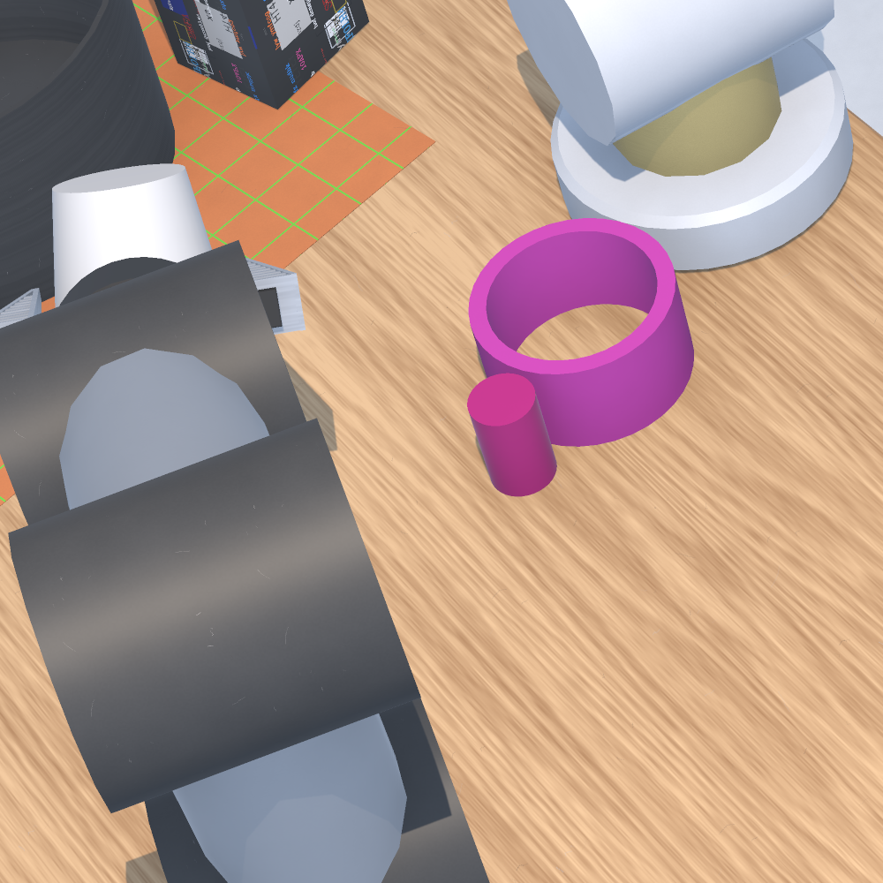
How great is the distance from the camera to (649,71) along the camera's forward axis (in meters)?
1.634

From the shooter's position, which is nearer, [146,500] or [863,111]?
[146,500]

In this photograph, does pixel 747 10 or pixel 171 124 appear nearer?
pixel 747 10

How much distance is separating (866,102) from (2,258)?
1.320 metres

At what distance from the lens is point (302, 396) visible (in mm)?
1725

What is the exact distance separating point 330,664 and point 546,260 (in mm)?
562

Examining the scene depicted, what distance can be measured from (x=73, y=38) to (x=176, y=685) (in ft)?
2.659

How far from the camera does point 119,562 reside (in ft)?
3.806

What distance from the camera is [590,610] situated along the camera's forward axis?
5.274 ft

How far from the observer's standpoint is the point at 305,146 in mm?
1832

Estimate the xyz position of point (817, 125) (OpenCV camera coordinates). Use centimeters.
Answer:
(16.9, -14.2, 171.6)

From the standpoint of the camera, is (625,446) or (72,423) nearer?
(72,423)

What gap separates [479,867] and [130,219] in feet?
1.388

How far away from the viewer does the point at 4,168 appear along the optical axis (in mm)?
1737

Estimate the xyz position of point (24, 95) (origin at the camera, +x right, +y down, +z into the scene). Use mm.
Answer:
(-207, -171, 1894)

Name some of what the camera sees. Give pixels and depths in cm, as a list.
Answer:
- cylinder (512, 434): 162.8 cm

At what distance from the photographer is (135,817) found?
5.213 feet

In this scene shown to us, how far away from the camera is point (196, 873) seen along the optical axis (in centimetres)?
129.9
